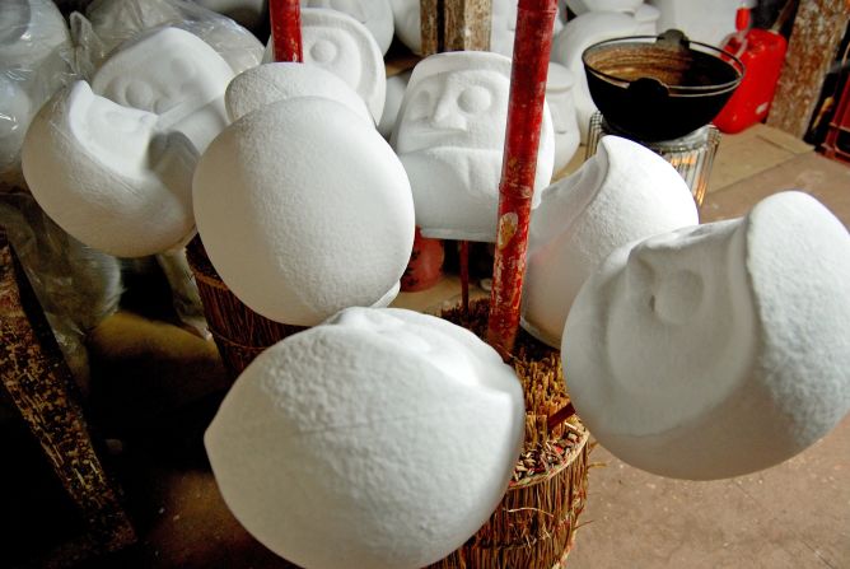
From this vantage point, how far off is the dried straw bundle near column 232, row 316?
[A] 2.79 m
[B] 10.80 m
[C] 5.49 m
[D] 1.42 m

D

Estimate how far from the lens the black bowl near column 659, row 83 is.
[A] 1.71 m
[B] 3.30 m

A

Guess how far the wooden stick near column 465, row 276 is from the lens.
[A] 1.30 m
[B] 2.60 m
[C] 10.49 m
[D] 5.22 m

A

